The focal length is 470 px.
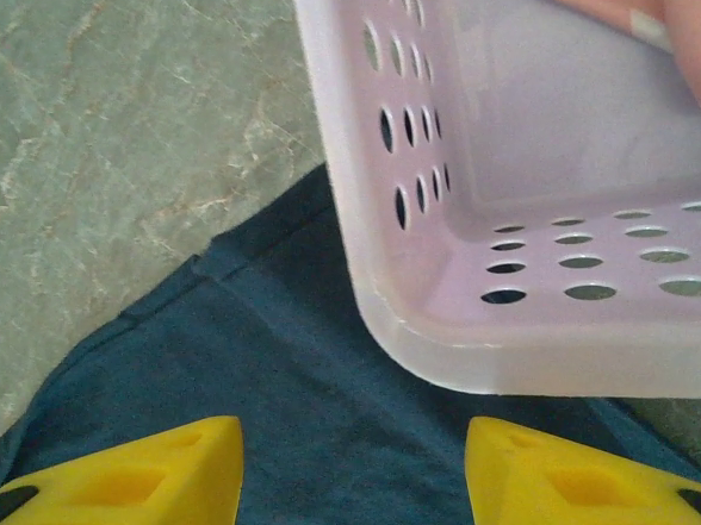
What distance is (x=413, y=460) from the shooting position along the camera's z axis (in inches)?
7.39

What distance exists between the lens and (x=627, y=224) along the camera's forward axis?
11.2cm

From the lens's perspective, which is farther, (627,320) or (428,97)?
(428,97)

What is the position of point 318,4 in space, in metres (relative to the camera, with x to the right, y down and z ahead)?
(-0.005, -0.039, 0.069)

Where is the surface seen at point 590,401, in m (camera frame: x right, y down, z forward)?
(0.081, 0.047, 0.155)

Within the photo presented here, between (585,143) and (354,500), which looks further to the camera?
(354,500)

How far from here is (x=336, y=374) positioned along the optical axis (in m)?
0.19

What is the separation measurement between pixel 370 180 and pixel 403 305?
0.02m

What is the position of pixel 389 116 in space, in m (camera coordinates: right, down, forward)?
(0.007, -0.028, 0.090)

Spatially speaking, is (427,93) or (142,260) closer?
(427,93)

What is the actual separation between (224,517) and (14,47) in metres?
0.22

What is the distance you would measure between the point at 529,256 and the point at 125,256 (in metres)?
0.18

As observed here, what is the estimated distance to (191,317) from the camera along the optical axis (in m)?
0.21

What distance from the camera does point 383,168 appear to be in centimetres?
8.3

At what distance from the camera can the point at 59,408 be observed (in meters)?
0.25

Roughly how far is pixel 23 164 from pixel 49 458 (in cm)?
17.2

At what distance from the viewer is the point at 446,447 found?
7.11 inches

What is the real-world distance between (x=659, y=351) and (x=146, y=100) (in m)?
0.19

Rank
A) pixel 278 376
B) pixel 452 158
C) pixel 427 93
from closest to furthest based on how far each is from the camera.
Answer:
pixel 427 93
pixel 452 158
pixel 278 376

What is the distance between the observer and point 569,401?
0.518 ft

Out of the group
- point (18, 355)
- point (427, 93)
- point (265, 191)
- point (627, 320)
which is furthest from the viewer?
point (18, 355)

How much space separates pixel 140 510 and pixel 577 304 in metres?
0.07

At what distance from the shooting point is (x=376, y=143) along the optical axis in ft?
0.27
